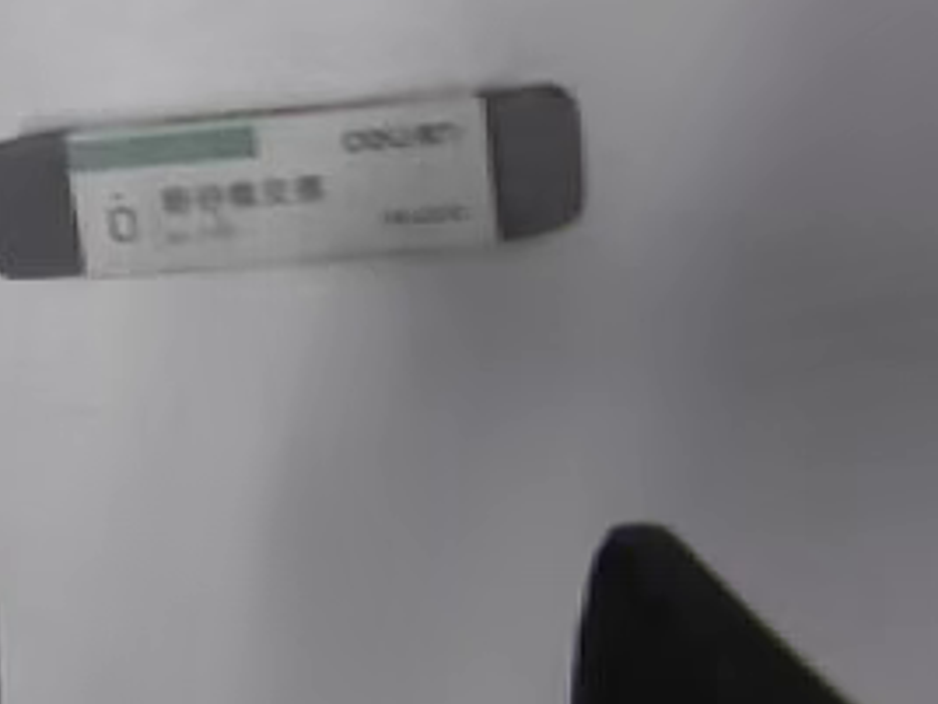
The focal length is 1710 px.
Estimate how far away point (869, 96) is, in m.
0.174
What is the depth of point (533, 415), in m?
0.186
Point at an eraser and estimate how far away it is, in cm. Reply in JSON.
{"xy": [432, 169], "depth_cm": 17.8}
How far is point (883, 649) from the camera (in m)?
0.188
